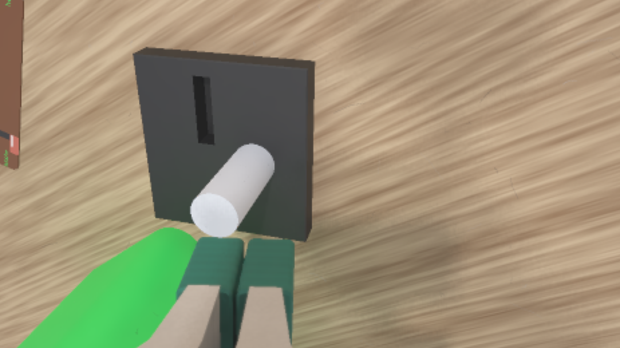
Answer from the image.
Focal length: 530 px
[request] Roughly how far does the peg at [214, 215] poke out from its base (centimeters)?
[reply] 4
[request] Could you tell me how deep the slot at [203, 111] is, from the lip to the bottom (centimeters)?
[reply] 1
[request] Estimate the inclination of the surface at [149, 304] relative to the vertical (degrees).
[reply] 0
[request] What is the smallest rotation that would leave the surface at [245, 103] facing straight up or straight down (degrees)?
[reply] 0
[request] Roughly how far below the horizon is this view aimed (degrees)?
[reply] 59
